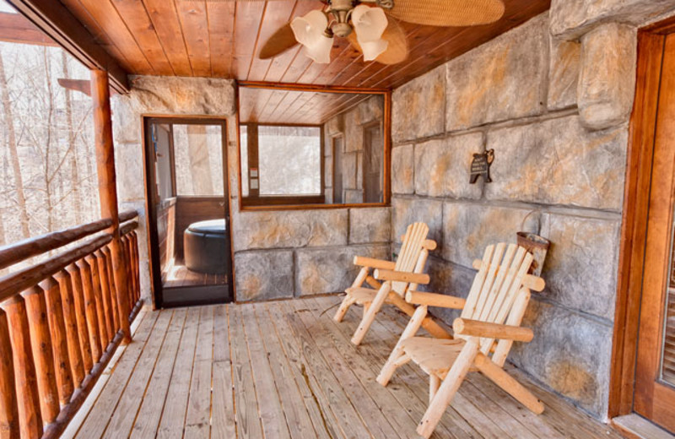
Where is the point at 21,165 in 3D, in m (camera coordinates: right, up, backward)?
(-6.00, 1.03, -7.14)

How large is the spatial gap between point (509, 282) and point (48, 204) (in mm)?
8518

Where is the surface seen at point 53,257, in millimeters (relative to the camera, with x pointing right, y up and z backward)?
(-1354, -179, -1793)

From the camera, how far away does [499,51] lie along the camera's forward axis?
241 centimetres

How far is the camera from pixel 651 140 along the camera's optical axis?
1.69 meters

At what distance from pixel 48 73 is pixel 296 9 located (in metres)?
7.62

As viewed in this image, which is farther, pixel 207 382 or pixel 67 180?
pixel 67 180

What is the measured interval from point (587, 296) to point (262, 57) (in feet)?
7.01

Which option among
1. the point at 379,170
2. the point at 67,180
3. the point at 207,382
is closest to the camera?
the point at 207,382

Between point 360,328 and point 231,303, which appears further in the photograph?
point 231,303

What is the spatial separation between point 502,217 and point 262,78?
2390 mm

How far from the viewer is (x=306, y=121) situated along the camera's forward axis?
19.7ft

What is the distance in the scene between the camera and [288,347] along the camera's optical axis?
2707 millimetres

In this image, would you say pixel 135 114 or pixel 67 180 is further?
pixel 67 180

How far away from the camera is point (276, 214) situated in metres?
3.66

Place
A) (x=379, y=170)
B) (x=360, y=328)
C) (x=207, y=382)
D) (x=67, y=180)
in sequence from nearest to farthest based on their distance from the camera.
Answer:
1. (x=207, y=382)
2. (x=360, y=328)
3. (x=379, y=170)
4. (x=67, y=180)

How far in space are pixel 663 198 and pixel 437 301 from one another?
3.72ft

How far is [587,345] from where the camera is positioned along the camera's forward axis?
1875 mm

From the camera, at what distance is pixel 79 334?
2109 millimetres

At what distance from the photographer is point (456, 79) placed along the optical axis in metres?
2.85

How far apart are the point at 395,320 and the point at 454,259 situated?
76 centimetres

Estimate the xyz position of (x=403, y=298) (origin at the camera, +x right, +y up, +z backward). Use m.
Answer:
(0.52, -0.62, -2.96)

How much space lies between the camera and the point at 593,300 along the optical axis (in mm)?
1841
